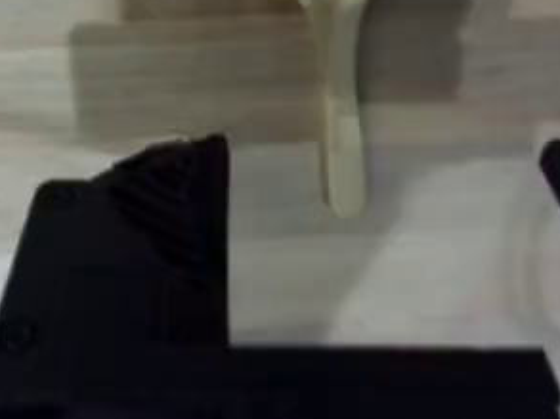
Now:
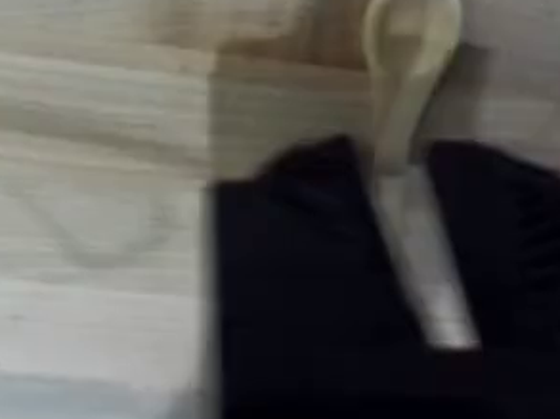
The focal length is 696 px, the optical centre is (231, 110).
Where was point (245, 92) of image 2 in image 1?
[202, 49]
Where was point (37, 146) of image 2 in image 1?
[33, 128]
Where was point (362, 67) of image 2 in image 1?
[298, 10]
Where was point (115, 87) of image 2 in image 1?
[90, 64]
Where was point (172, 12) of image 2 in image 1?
out of view
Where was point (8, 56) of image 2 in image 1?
out of view
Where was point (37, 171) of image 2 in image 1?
[38, 150]
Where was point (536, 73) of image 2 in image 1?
out of view
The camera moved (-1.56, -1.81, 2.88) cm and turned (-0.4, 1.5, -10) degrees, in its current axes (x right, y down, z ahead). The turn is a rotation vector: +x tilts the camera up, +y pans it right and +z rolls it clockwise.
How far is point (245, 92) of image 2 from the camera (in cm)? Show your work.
Same point in image 1: (202, 49)
Lens distortion: small
Corrected for the turn = (202, 49) rotated by (0.4, -1.5, 10) degrees = (195, 38)
Disparity in y = 38 - 92 = -54 px
Pixels from centre = 38 - 110 = -72 px
Depth = (focal length * move down - pixels from centre * move ahead) / disparity = (696 * (-1.81) - (-72) * 2.88) / (-54) = (-1259.76 - (-207.36)) / (-54) = -1052.4 / (-54) = 19.5 cm
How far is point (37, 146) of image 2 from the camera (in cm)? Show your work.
Same point in image 1: (33, 128)
Lens distortion: small
Corrected for the turn = (33, 128) rotated by (0.4, -1.5, 10) degrees = (14, 87)
Disparity in y = 87 - 146 = -59 px
Pixels from centre = 87 - 110 = -23 px
Depth = (focal length * move down - pixels from centre * move ahead) / disparity = (696 * (-1.81) - (-23) * 2.88) / (-59) = (-1259.76 - (-66.24)) / (-59) = -1193.52 / (-59) = 20.2 cm
